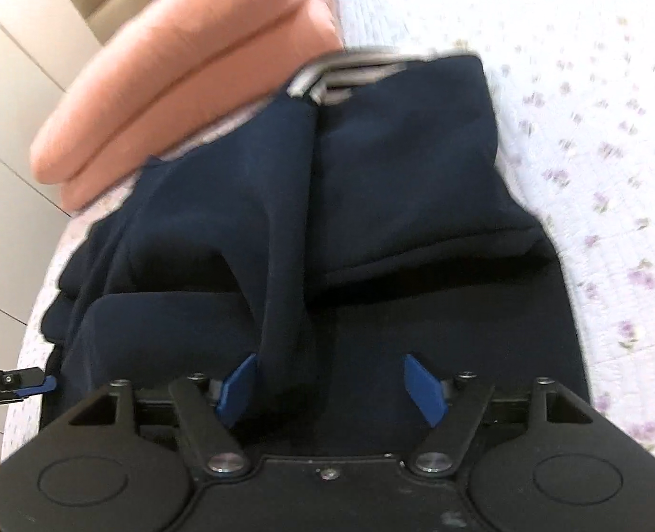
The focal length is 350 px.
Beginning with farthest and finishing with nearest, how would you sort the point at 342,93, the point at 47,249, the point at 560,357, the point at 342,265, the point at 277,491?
the point at 47,249, the point at 342,93, the point at 342,265, the point at 560,357, the point at 277,491

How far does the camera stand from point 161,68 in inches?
13.95

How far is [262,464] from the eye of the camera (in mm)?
54

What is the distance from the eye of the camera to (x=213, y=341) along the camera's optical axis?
178mm

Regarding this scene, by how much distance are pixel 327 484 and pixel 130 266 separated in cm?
23.7

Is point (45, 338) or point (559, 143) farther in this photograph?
point (45, 338)

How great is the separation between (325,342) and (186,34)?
0.382 m

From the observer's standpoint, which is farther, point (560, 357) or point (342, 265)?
point (342, 265)

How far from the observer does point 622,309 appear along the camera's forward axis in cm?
13.0

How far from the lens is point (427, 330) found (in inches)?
6.73

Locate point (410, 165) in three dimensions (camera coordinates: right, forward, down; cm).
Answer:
(4.9, 19.7, -6.0)

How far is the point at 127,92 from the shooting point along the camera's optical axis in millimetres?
373

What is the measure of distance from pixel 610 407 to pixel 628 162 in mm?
153

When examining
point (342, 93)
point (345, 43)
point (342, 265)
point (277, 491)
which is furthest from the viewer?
point (345, 43)

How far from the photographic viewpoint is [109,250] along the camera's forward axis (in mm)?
283

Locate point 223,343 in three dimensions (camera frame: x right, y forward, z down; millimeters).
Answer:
(-54, 174, 41)

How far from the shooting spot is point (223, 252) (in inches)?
7.77

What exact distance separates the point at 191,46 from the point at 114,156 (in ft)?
0.740

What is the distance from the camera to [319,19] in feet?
1.131

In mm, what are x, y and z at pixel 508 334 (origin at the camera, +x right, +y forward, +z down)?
(87, 150, 33)

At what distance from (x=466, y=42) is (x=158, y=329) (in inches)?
14.90

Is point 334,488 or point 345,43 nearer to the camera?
point 334,488

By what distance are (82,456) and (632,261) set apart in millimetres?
234
